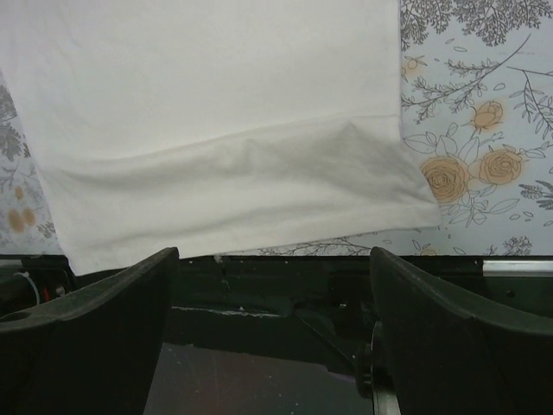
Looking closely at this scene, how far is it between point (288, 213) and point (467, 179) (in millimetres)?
155

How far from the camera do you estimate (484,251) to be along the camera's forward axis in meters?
0.271

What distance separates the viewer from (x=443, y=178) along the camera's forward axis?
0.884 ft

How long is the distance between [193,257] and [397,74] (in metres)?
0.281

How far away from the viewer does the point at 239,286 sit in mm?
384

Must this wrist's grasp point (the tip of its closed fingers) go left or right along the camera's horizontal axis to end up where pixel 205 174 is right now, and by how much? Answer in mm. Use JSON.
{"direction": "left", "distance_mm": 74}

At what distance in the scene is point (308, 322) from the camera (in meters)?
0.356

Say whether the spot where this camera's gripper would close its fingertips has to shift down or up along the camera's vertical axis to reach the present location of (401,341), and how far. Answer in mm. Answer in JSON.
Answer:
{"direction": "down", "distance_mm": 23}

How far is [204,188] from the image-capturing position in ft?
1.188

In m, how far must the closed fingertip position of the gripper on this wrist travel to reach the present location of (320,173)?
0.165

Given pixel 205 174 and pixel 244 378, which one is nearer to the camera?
pixel 205 174

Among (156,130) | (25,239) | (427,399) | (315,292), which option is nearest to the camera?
(427,399)

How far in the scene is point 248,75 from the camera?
1.021 ft

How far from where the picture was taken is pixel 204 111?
0.340m

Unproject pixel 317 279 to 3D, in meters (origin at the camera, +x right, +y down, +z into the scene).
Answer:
(0.041, 0.068, 0.340)

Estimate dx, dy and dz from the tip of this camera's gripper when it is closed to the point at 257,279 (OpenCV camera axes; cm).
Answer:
(-2.0, 5.5, 22.2)

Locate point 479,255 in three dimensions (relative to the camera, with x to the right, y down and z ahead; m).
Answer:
(0.165, 0.036, 0.274)

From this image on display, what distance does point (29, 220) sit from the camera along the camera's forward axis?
1.703 feet

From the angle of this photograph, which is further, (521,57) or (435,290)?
(521,57)

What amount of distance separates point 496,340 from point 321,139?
9.19 inches

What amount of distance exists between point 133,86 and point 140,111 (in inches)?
1.07

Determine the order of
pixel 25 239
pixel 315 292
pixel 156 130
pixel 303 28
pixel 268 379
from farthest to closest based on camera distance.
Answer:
pixel 25 239
pixel 268 379
pixel 156 130
pixel 315 292
pixel 303 28

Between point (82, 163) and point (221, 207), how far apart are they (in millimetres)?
213

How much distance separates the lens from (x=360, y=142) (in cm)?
26.6

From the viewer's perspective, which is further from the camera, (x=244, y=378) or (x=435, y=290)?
(x=244, y=378)

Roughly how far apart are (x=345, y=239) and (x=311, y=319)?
0.098 metres

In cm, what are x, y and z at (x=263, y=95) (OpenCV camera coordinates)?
(-1.3, -10.6, 31.1)
